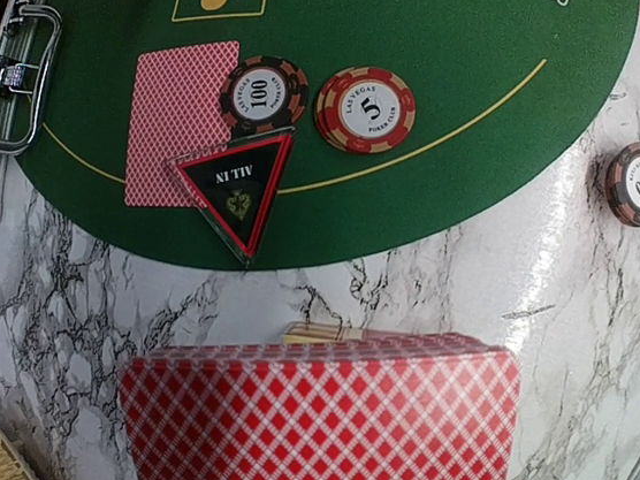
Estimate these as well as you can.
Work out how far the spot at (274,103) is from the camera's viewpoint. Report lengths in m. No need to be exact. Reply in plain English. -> Roughly 0.17 m from the viewpoint.
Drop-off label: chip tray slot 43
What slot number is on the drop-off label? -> The label gives slot 43.
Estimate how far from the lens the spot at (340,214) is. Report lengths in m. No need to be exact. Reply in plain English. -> I'd say 0.18 m.
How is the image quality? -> The image is a little soft and grainy, with a bright glare on the marbled surface at the right.
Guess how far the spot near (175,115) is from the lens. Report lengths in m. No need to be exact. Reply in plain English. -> Estimated at 0.19 m.
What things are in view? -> Red-patterned playing cards, poker chips, a triangular all-in marker, a green mat and part of a metal handle or latch are in view on a marbled surface.
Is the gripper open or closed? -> Can't tell; no jaws are clearly visible
